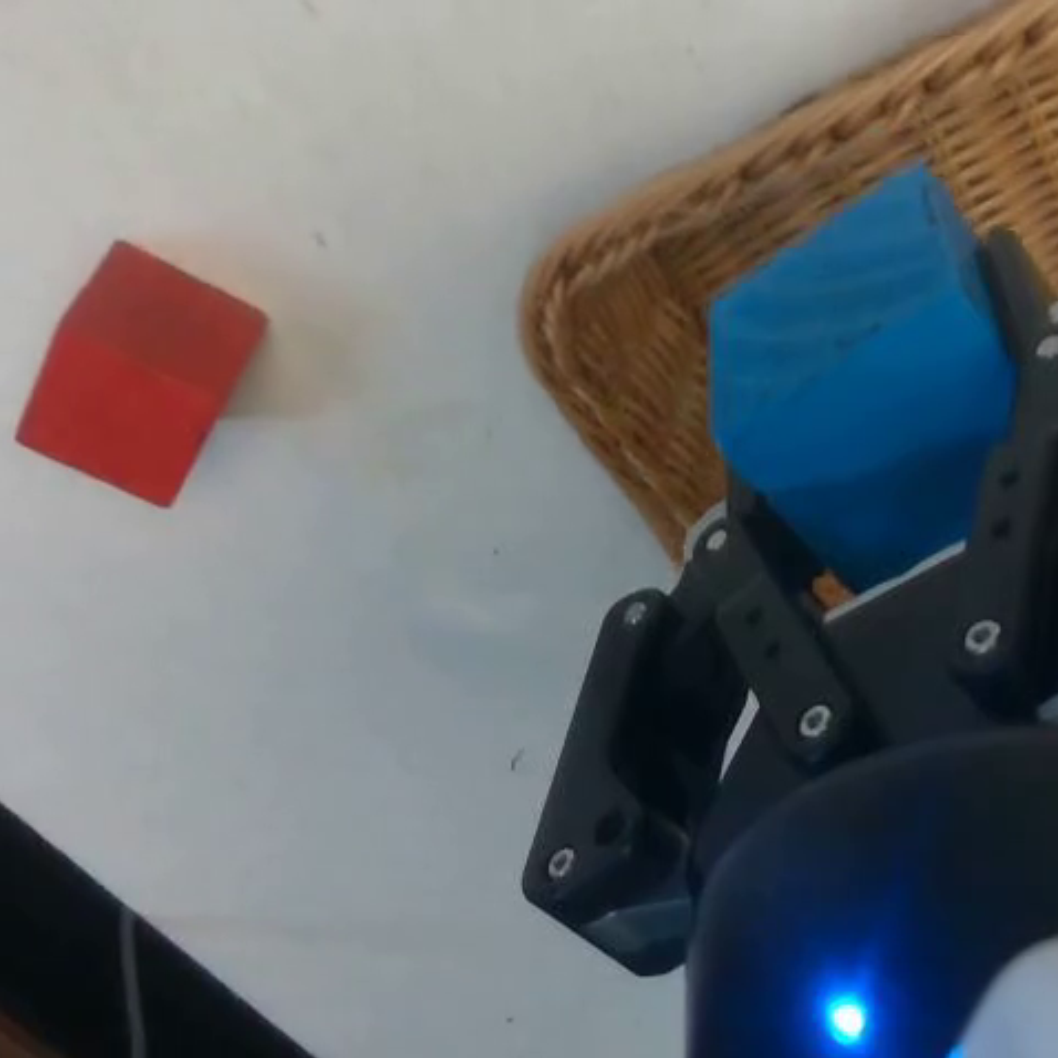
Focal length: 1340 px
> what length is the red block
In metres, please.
The object referred to as the red block is roughly 0.067 meters long.
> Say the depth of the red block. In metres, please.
The red block sits 0.385 meters from the camera.
